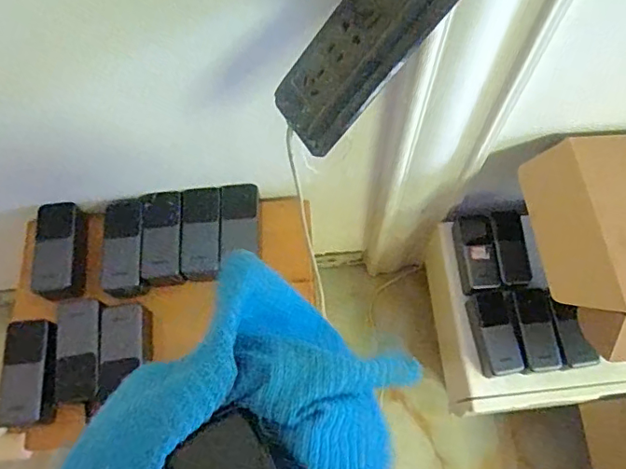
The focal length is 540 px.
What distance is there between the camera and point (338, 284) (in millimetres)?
1212

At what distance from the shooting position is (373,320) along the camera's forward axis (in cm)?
120.5

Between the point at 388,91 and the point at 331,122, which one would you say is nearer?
the point at 331,122

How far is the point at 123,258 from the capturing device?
77.7cm

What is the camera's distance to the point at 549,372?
83.7 cm

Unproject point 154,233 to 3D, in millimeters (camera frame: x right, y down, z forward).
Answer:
(-226, -3, 788)

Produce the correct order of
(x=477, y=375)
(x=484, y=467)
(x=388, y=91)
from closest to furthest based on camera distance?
(x=388, y=91) → (x=477, y=375) → (x=484, y=467)

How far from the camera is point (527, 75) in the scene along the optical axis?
1.882 feet

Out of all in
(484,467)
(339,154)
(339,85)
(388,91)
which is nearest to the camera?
(339,85)

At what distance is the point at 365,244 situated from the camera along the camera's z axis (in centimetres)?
115.8

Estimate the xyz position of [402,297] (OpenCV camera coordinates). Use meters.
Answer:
(0.209, 0.146, 1.238)

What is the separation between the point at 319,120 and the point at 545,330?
589mm

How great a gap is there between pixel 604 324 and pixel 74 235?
0.74 meters

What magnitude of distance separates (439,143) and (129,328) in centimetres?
49.2

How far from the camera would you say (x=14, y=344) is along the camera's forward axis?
0.73 meters

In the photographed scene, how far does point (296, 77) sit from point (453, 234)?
57.1cm

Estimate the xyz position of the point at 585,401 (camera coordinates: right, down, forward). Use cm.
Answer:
(47.7, 29.1, 92.4)

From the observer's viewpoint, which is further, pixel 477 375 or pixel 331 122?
pixel 477 375

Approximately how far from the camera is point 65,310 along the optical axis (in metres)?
0.75

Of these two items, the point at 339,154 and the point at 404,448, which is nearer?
the point at 339,154

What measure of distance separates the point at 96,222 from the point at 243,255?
1.777 feet

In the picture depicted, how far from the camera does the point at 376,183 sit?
84.9 centimetres

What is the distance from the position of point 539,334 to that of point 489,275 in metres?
0.12
